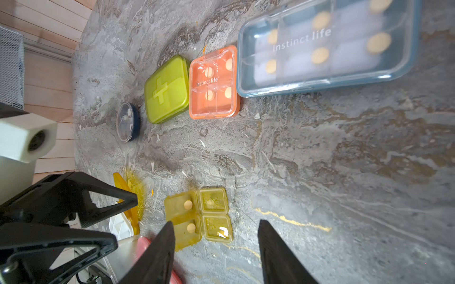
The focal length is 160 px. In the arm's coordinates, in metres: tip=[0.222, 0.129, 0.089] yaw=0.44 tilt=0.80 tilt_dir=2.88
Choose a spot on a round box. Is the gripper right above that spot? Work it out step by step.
Round box: pixel (128, 121)
Going straight down, the gripper lands at: (269, 196)
Gap right in the image ≈ -0.266 m
Gap up in the image ≈ 0.086 m
Image right, in the arm's axes = (cos(yaw), sin(yaw)) = (cos(0.44), sin(0.44)) = (0.905, 0.426)
Image up, in the arm's axes = (-sin(yaw), cos(yaw)) = (-0.426, 0.905)
Move = gap right × image right + gap up × image up = -0.266 × (0.905, 0.426) + 0.086 × (-0.426, 0.905) = (-0.277, -0.035) m
Target = tip + move = (0.222, 0.129) + (-0.277, -0.035) = (-0.055, 0.094) m
Length of the move = √((-0.277)² + (-0.035)²) = 0.279 m
Lined up (within 0.02 m)? 0.279 ≥ 0.02, so no
